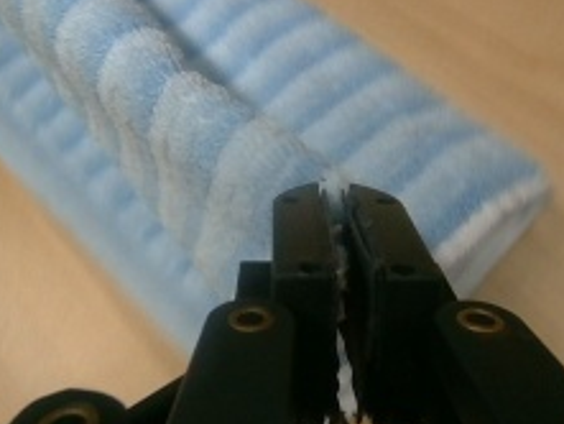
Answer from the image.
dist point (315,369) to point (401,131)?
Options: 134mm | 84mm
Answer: 134mm
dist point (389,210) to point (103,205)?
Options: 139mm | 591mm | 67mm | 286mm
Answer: 139mm
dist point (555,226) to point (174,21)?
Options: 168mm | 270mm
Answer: 168mm
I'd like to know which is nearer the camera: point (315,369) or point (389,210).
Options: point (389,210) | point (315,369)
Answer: point (315,369)
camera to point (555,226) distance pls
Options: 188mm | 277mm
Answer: 188mm
